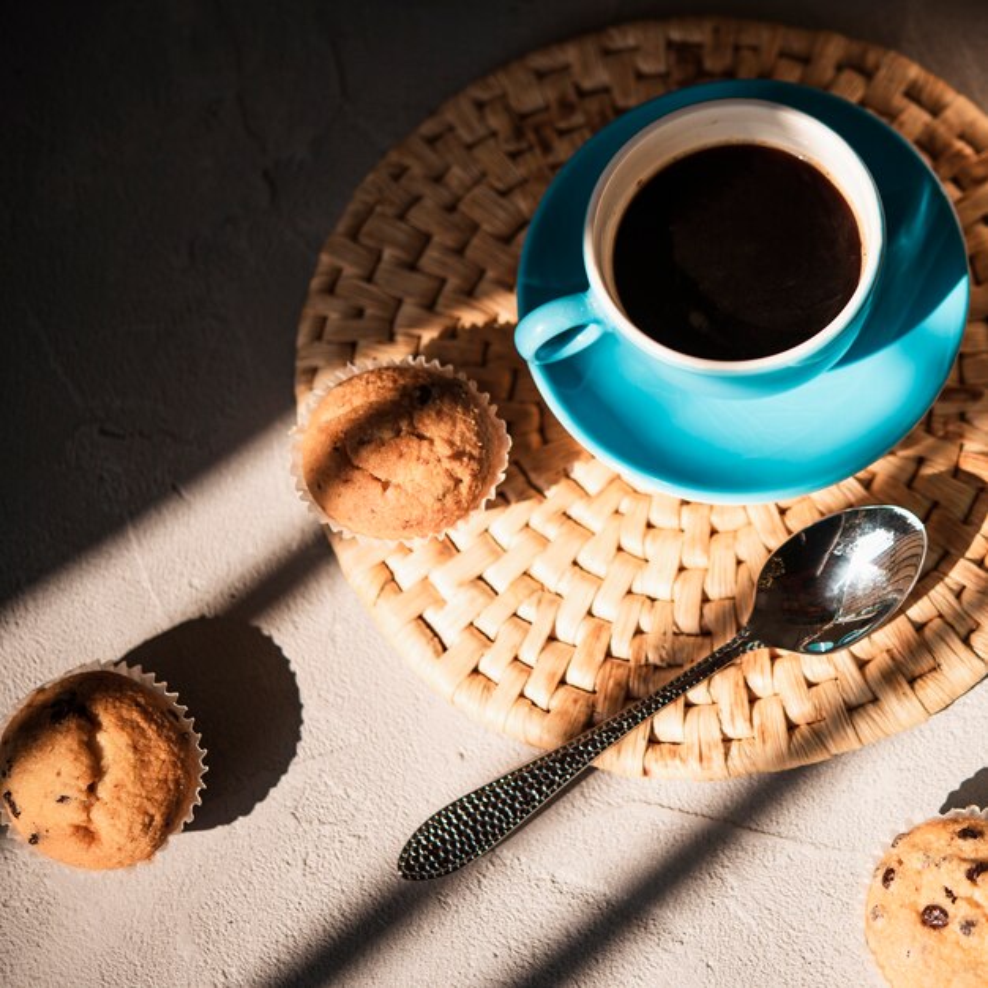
Operator: What is the length of the textured spoon handle at (537, 780) at its widest or tallest, whichever is longer in cm?
Robot: ~12.9 cm
Operator: Hey, how wide's the muffin at (400, 452) in cm?
Robot: ~6.3 cm
Operator: The blue coffee cup at (619, 191) from the textured spoon handle at (537, 780), distance in cm?
Robot: ~17.6 cm
Operator: How long would the metal teaspoon at (786, 614) be if I held it up to a ruler in cm?
Robot: ~18.5 cm
Operator: Width of the white paper muffin liner at (390, 363) please. Use cm.
Robot: ~6.7 cm
